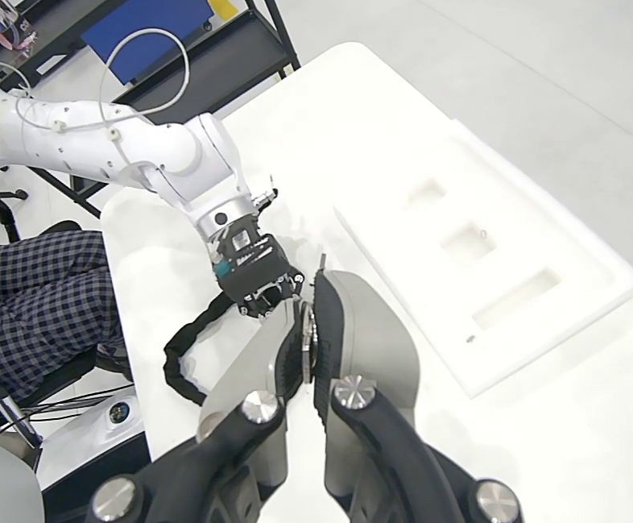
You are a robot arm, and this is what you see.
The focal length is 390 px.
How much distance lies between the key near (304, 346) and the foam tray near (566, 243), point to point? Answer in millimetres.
About 401 mm.
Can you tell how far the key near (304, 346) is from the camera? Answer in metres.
I'd say 0.112 m.
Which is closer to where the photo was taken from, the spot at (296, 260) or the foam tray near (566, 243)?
The foam tray near (566, 243) is closer to the camera.
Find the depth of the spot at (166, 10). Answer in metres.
The camera is 2.027 m from the spot at (166, 10).
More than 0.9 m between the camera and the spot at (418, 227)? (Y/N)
N
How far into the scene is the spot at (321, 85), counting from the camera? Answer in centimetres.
About 70.9 cm from the camera.
